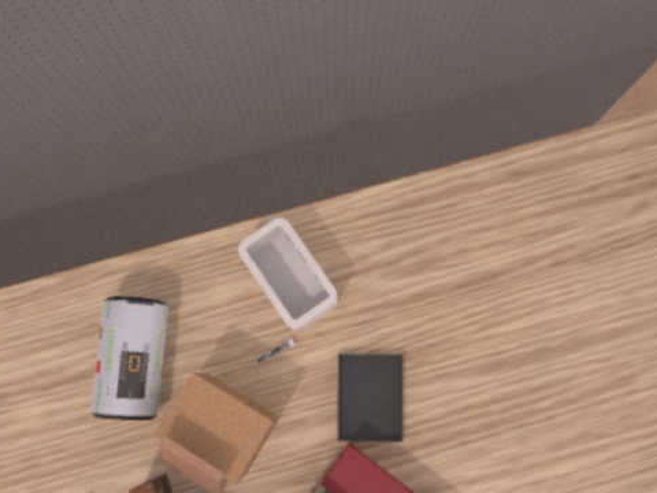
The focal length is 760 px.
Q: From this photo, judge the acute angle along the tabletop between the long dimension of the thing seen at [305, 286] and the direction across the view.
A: 55°.
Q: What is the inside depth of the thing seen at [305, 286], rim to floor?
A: 0.045 meters.
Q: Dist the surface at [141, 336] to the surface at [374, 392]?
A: 0.249 meters.
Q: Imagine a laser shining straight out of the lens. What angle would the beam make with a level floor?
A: 80°.
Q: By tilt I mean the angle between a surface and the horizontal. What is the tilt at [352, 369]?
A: 0°.
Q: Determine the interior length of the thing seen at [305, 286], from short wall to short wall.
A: 0.092 meters.
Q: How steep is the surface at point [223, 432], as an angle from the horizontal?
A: 0°.
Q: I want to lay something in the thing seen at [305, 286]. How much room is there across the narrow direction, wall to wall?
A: 0.045 meters.
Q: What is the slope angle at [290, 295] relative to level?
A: 0°.
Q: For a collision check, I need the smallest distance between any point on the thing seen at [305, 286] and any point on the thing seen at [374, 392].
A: 0.043 meters.
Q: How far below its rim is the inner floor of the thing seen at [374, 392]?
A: 0.009 meters.
